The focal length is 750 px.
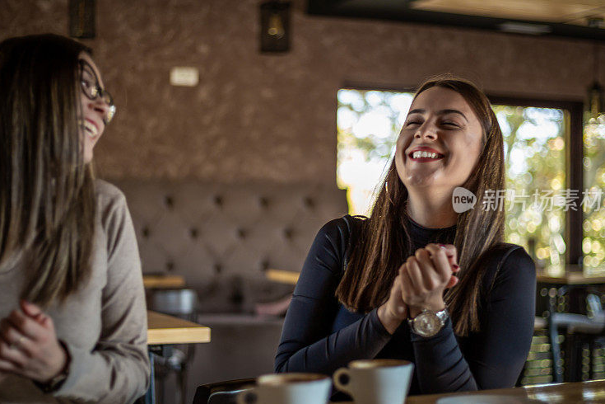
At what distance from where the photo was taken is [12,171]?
1164mm

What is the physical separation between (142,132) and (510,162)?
3.01 metres

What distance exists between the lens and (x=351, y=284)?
1566 mm

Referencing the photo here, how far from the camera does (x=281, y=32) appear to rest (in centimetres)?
483

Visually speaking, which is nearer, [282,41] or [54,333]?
[54,333]

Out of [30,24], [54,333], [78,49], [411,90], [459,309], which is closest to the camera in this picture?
[54,333]

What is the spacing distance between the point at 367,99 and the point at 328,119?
1.35 ft

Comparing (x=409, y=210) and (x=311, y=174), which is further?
(x=311, y=174)

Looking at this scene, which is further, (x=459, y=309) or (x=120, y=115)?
(x=120, y=115)

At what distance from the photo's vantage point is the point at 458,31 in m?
5.94

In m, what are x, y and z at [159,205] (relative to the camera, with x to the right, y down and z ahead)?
(-0.95, 0.02, 4.99)

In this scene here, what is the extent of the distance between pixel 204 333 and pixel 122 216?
0.97 metres

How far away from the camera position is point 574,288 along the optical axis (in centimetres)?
594

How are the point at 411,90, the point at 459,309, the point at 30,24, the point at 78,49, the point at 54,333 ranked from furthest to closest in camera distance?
the point at 411,90, the point at 30,24, the point at 459,309, the point at 78,49, the point at 54,333

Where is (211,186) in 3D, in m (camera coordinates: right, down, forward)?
(-0.63, -0.10, 5.15)

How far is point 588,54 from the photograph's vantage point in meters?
6.41

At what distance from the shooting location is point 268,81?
5.38 metres

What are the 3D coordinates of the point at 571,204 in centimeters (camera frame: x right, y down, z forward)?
(192, 2, 533)

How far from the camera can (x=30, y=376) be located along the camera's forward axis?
104 centimetres

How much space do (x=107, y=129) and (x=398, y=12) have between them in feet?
7.43

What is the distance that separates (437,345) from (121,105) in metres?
4.02

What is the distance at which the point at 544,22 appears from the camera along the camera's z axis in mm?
5716

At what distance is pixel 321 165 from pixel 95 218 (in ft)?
14.3
